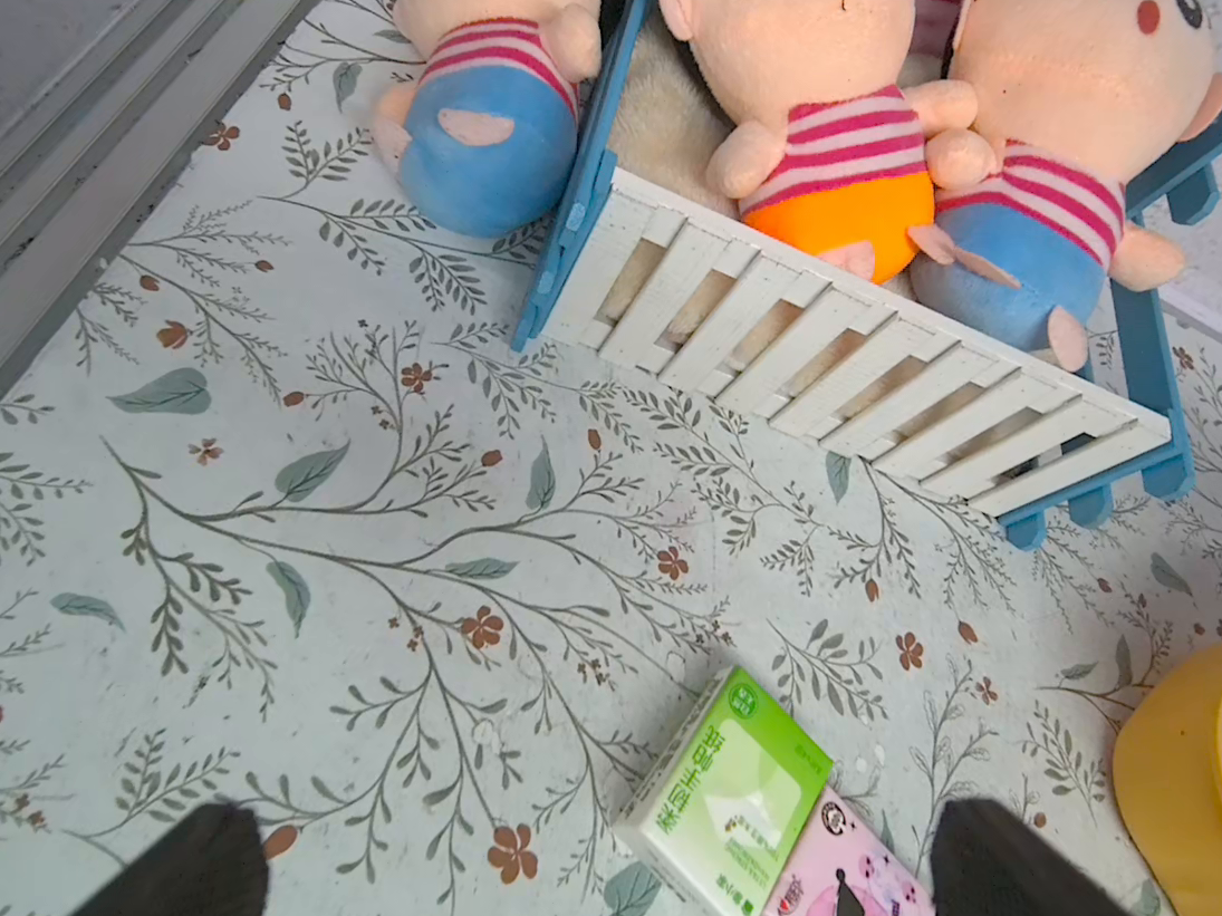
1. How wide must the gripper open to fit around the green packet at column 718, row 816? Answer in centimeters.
About 6 centimeters, judging by the image.
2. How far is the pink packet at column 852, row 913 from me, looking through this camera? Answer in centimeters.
Approximately 28 centimeters.
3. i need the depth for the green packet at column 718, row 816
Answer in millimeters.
I'd estimate 273 millimeters.
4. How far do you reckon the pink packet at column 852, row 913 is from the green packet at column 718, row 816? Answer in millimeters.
About 62 millimeters apart.
